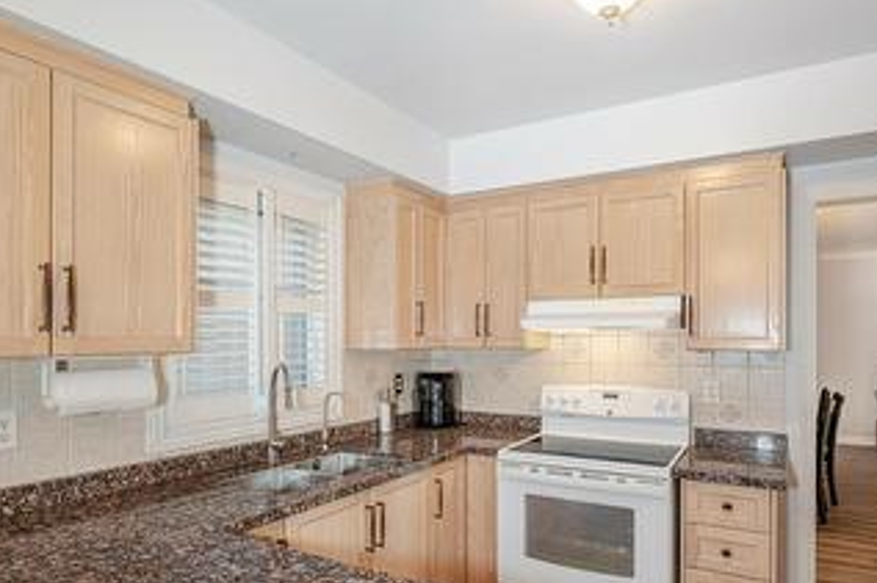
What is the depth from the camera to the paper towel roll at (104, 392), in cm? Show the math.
Edge pixels: (43, 391), (163, 387)
Actual size parallel to the image plane ≈ 37.4 cm
Size in the image = sqrt((163 - 43)^2 + (391 - 387)^2) = 120 px
Focal length ≈ 570 px
Distance = focal length * actual size / size in the image = 570 * 37.4 / 120 = 177.7 cm
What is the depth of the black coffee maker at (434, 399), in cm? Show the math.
Edge pixels: (437, 371), (437, 428)
Actual size parallel to the image plane ≈ 34.3 cm
Size in the image = 428 - 371 = 57 px
Distance = focal length * actual size / size in the image = 570 * 34.3 / 57 = 343.0 cm
